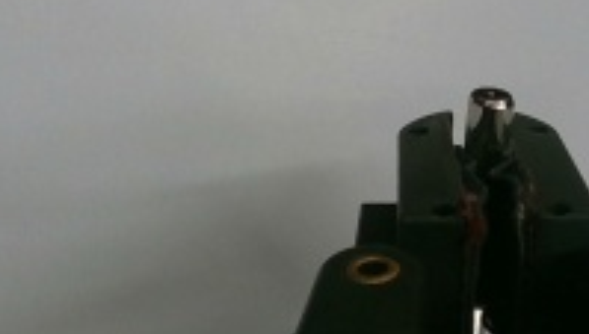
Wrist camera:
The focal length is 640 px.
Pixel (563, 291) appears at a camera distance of 8 cm.
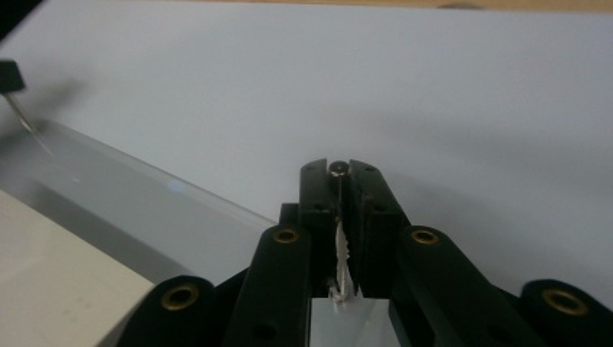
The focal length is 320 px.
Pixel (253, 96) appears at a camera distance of 21 cm.
